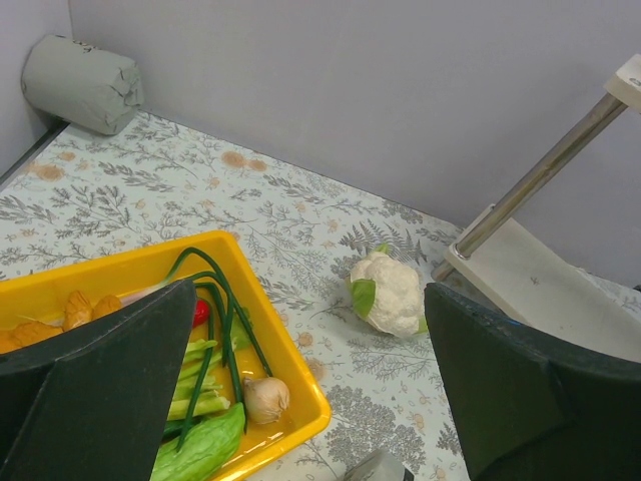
Estimate the distance between the camera and pixel (x=549, y=315). (in centimeters) Use a full sentence.
Seen from the camera, pixel (x=549, y=315) lies at a depth of 56.3 cm.

What's the 3D distance pixel (x=373, y=70) to pixel (x=552, y=292) in centimeters? Tell me briefly.
Pixel (x=373, y=70) and pixel (x=552, y=292) are 43.3 cm apart.

How much is the distance from pixel (x=549, y=315) to pixel (x=596, y=299) in centimeters? Tell me briefly.
distance from pixel (x=549, y=315) to pixel (x=596, y=299) is roughly 13.5 cm

What's the depth to pixel (x=596, y=299) in centimeters? Use a full sentence.
The estimated depth of pixel (x=596, y=299) from the camera is 62.9 cm.

For this image, is pixel (x=592, y=328) less than 130 cm away from the camera? True or false?
true

How much distance separates the camera from pixel (x=519, y=82) in centimeters? Tell me briefly.
From the lens, pixel (x=519, y=82) is about 56.6 cm away.

